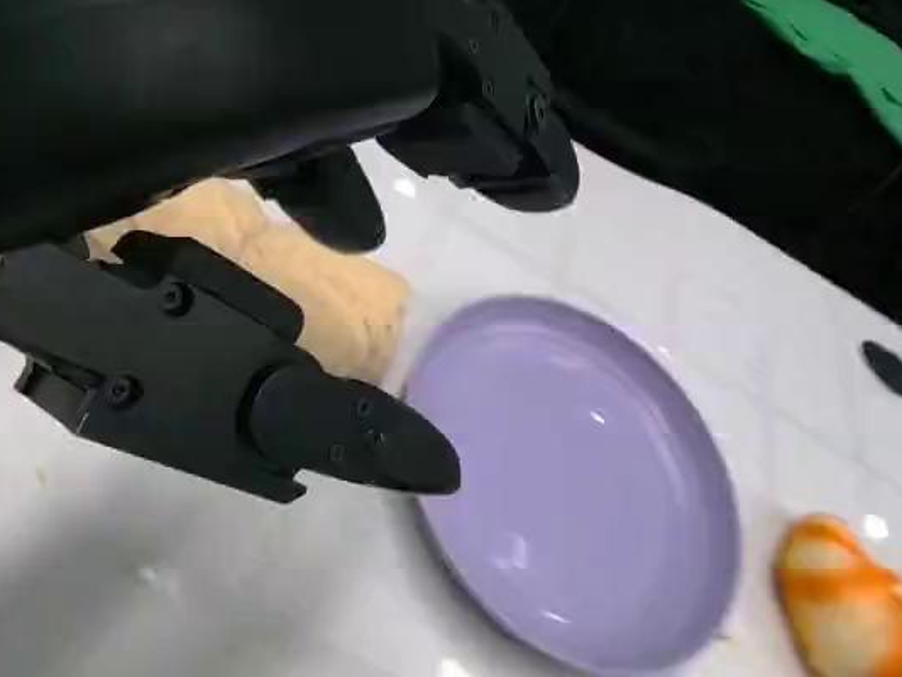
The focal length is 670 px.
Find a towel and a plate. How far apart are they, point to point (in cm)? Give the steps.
Towel: pixel (308, 276), depth ~ 29.7 cm
Plate: pixel (577, 500), depth ~ 35.0 cm
Offset across the image ~ 17.6 cm
Depth offset = 35.0 - 29.7 = 5.3 cm
Straight-line distance = sqrt(offset across the image**2 + depth offset**2) = sqrt(17.6**2 + 5.3**2) = 18.4 cm
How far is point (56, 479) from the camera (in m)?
0.251
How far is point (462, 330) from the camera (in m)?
0.380
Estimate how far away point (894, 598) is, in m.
0.353
